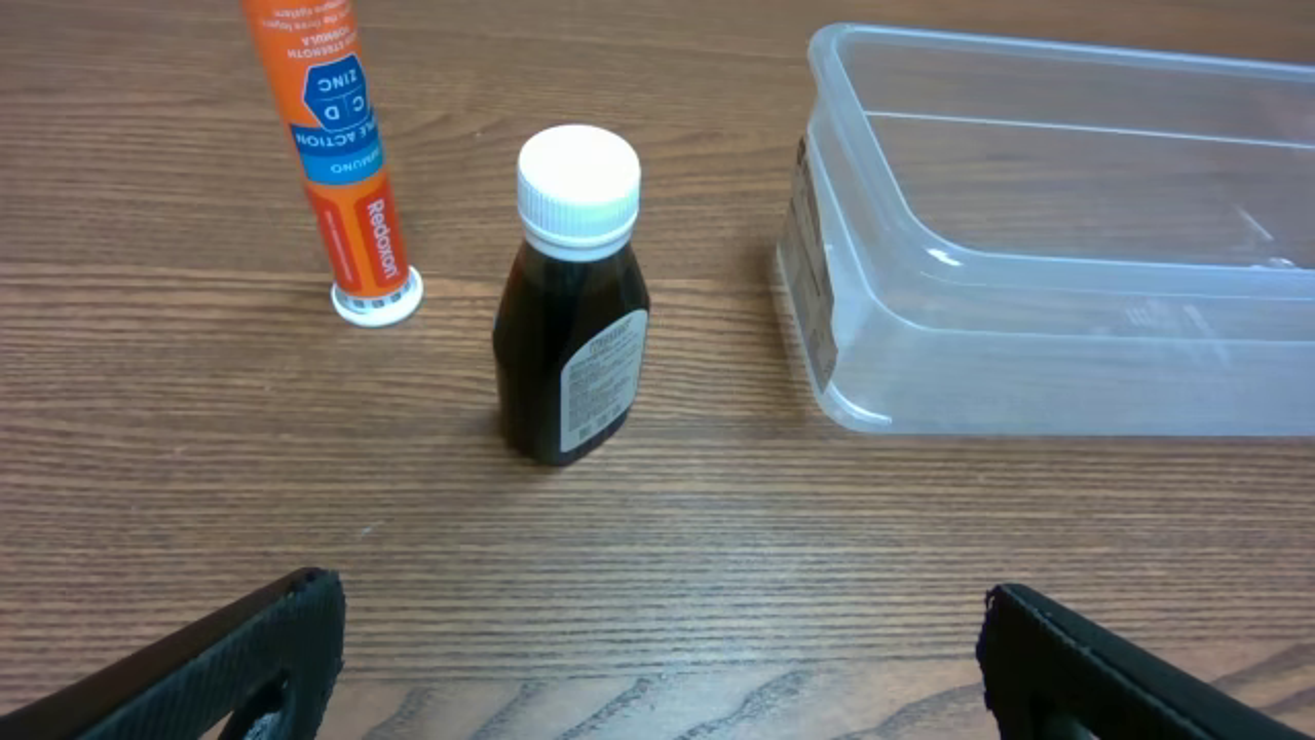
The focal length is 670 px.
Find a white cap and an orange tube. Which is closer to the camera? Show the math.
White cap: pixel (580, 190), depth ~ 15.3 cm
Orange tube: pixel (340, 155), depth ~ 20.3 cm
Comparison: 15.3 < 20.3
Answer: white cap
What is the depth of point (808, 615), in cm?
21.1
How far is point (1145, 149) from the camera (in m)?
0.30
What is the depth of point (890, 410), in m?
0.24
